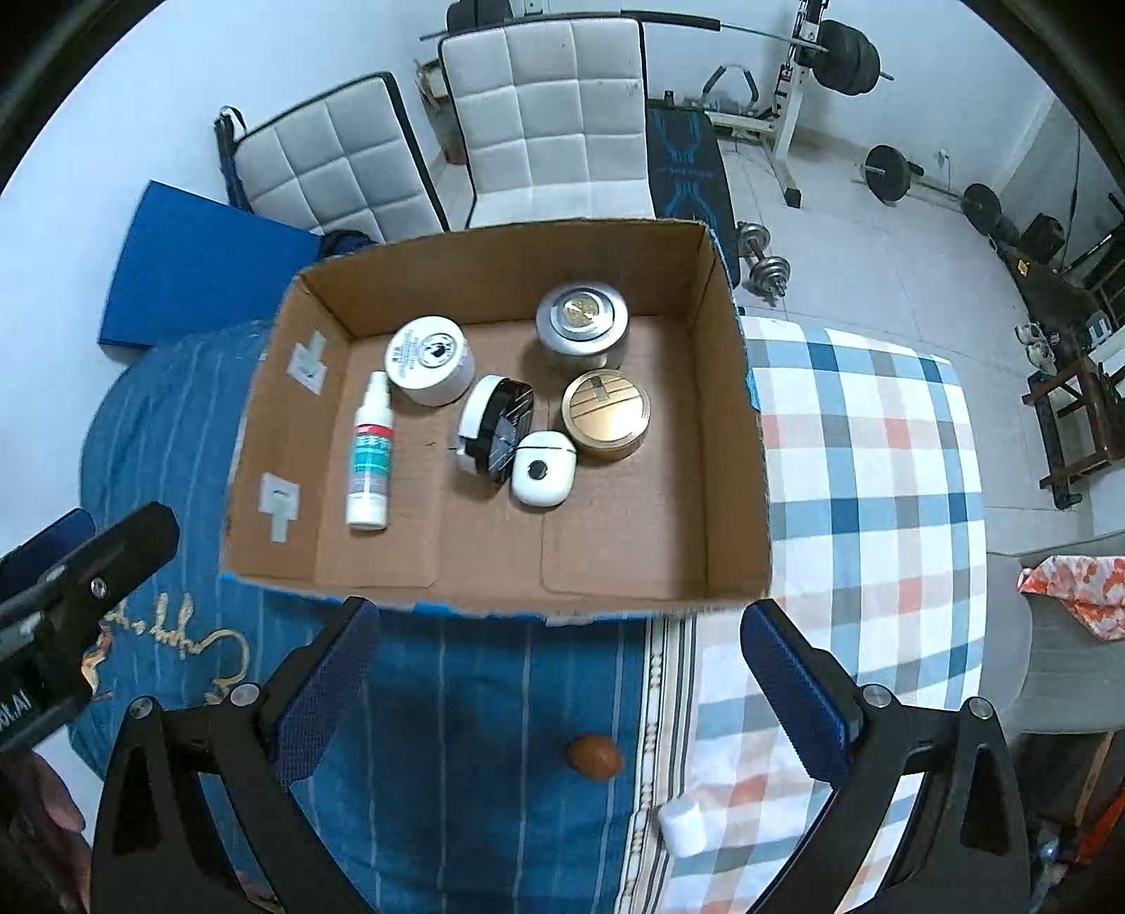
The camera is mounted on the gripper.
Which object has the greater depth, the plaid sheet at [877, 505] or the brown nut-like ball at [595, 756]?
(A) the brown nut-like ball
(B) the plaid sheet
B
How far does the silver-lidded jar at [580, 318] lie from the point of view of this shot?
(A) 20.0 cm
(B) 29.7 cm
B
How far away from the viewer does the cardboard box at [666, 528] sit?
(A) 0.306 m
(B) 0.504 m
A
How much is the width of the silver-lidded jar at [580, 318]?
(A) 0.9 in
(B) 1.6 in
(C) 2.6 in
C
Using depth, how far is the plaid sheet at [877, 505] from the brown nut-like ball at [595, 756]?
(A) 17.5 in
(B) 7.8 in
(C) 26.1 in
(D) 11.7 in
D
